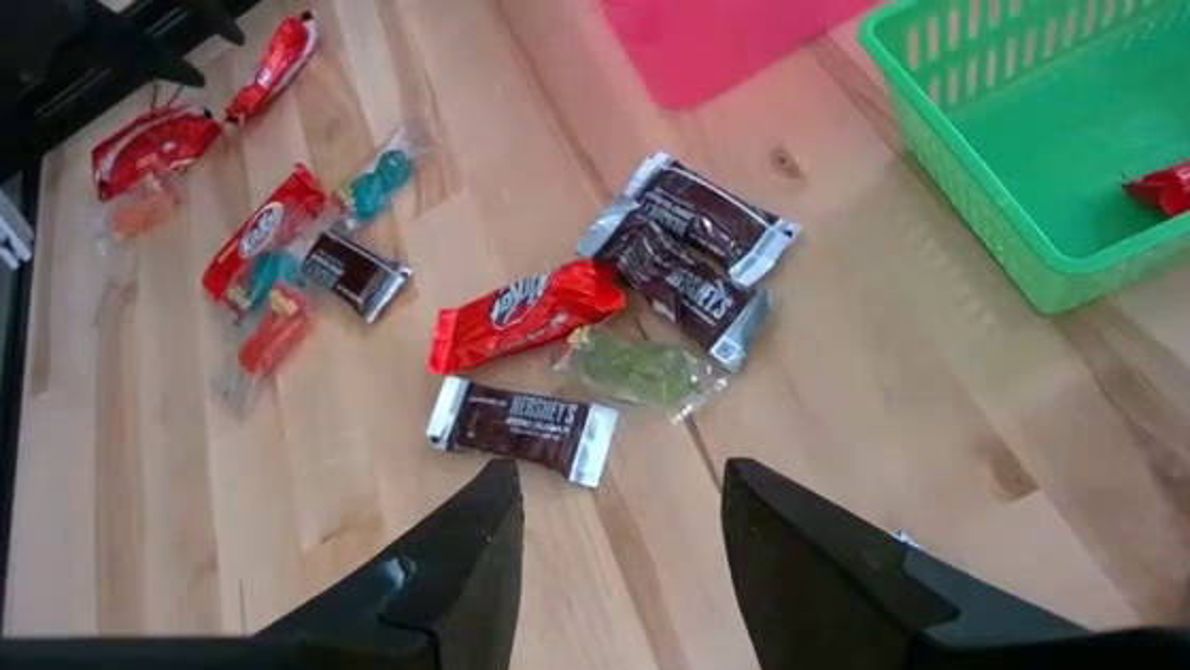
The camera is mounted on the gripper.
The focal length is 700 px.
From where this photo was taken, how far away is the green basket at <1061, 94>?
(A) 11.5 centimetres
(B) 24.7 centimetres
B

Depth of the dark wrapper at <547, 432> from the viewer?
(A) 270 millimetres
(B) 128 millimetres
A

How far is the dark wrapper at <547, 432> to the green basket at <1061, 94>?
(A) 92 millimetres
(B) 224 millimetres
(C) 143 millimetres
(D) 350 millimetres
B

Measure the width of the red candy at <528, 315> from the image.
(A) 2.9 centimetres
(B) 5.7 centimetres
A

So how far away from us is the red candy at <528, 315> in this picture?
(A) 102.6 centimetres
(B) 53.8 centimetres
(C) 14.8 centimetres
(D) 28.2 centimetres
D

